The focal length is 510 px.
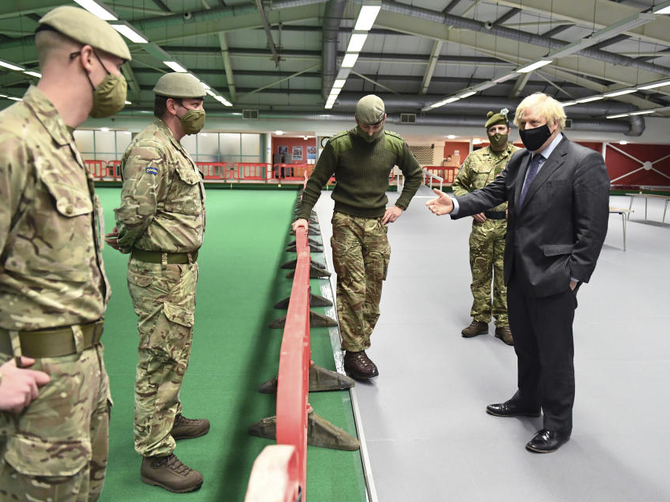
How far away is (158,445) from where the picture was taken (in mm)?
2408

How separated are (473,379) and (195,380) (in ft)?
6.46

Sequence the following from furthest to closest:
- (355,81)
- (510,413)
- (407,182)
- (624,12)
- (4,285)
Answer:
(355,81)
(624,12)
(407,182)
(510,413)
(4,285)

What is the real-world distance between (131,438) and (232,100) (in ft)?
78.0

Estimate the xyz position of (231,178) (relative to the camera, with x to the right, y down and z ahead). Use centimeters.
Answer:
(-482, -337, 2378)

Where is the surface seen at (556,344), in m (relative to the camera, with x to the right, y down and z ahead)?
(1.20, 0.51, 2.81)

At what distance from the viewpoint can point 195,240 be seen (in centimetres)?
246

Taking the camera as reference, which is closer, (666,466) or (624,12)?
(666,466)

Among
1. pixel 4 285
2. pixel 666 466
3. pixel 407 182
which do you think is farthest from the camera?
pixel 407 182

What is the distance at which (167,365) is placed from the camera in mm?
2446

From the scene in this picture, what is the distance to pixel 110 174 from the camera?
76.5 ft

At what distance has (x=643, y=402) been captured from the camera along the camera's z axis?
3381mm

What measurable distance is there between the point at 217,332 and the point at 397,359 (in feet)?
5.42

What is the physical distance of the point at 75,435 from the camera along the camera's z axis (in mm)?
1343

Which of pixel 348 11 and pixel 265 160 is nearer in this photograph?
pixel 348 11

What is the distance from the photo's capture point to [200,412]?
314 centimetres

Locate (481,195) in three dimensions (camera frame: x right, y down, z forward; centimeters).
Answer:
(97, -37, 343)

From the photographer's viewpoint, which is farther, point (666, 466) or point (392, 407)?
point (392, 407)

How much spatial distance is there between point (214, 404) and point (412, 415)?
4.08 ft

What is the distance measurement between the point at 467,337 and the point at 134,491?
3.02 m

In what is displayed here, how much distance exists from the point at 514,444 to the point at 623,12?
12119 mm

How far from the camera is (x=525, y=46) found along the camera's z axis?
56.0 feet

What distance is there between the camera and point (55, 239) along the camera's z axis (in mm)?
1282
